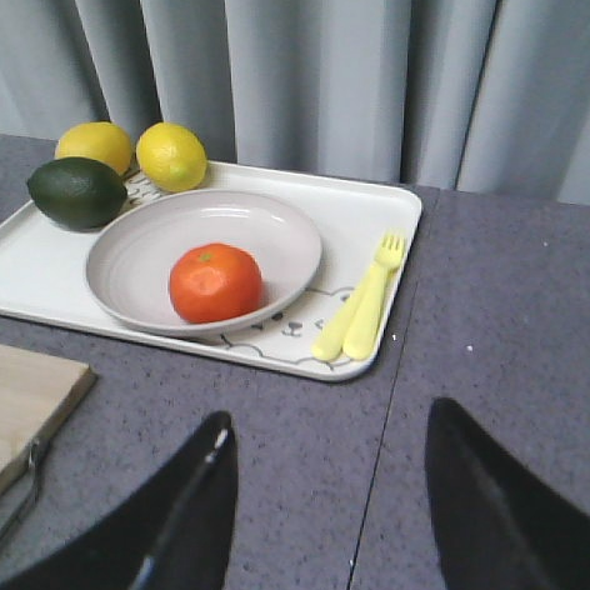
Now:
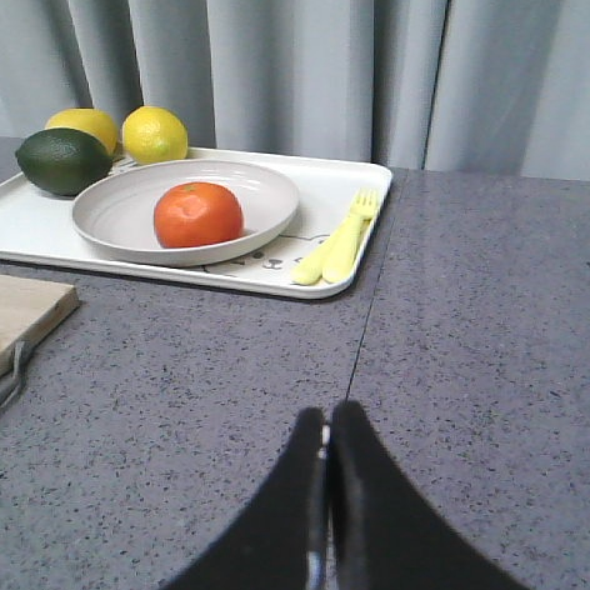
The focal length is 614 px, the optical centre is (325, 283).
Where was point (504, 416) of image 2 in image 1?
hidden
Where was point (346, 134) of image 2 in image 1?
[373, 150]
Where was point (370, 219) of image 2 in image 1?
[396, 269]
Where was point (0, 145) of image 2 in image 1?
[13, 149]
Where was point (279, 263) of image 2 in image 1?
[299, 327]
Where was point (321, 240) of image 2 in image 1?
[344, 297]
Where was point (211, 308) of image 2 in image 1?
[228, 387]
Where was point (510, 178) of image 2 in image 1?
[550, 204]
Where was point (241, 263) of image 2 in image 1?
[260, 327]
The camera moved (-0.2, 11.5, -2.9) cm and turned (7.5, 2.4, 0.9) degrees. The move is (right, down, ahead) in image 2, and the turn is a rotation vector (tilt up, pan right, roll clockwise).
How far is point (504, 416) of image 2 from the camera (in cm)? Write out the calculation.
In image 1: hidden, so can't triangulate
Depth ≈ 35.6 cm
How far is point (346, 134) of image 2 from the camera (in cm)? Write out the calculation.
In image 1: (373, 150)
Lens distortion: small
Without the rotation = (373, 150) rotated by (-7.5, -2.4, -0.9) degrees = (345, 232)
Parallax in y = 232 - 134 = 98 px
Pixels from centre = 232 - 283 = -51 px
Depth = (focal length × move down - pixels from centre × move ahead) / parallax = (614 × 11.5 - (-51) × (-2.9)) / 98 = (7061 - 147.9) / 98 = 6913.1 / 98 = 70.5 cm
